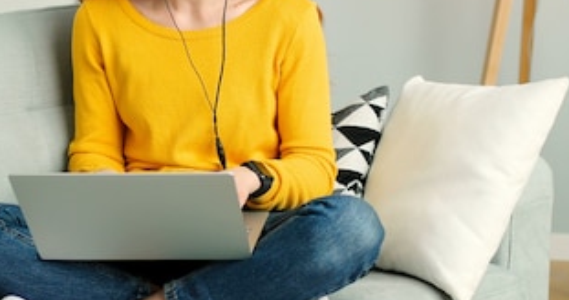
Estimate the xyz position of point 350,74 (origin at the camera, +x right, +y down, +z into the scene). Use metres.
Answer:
(0.17, -0.19, 3.89)

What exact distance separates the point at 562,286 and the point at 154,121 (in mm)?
1601

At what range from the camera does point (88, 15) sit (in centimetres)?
228

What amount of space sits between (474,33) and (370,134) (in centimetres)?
144

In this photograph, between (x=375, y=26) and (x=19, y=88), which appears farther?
(x=375, y=26)

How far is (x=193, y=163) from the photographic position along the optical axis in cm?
221

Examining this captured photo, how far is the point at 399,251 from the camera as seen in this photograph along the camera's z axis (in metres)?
2.22

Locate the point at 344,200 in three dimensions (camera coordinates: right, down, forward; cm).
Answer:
(8, 7, 204)

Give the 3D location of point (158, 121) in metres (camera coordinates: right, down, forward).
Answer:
(-0.18, -0.04, 2.23)

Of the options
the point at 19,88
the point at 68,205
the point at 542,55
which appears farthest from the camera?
the point at 542,55

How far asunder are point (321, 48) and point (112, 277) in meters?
0.47

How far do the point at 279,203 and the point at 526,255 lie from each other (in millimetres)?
455

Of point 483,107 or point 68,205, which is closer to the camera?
point 68,205

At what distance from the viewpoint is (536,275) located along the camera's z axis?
7.93 feet

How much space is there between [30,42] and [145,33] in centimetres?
19

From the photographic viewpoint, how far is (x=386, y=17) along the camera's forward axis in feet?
12.6

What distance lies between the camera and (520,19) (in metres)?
3.75

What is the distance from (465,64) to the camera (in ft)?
12.5

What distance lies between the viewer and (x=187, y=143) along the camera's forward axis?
2217 mm

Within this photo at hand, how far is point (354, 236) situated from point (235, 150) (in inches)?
11.2

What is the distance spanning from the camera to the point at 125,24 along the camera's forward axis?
2268mm

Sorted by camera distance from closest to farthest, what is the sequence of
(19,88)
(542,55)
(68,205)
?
1. (68,205)
2. (19,88)
3. (542,55)

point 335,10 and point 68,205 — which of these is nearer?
point 68,205
